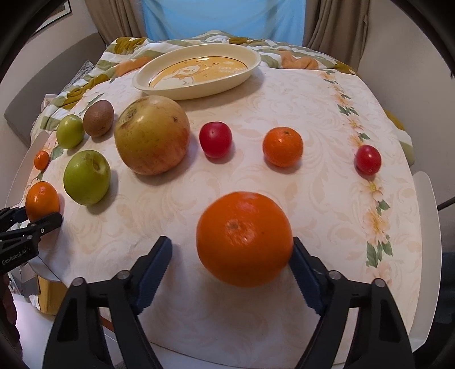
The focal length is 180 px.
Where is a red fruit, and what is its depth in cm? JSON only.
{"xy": [215, 136], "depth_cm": 14.3}
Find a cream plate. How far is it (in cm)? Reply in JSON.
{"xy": [198, 71], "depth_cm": 23.8}
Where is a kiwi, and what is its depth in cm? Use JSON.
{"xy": [98, 117], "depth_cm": 16.5}
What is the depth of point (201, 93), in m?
0.18
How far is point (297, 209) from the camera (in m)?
0.13
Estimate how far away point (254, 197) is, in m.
0.10
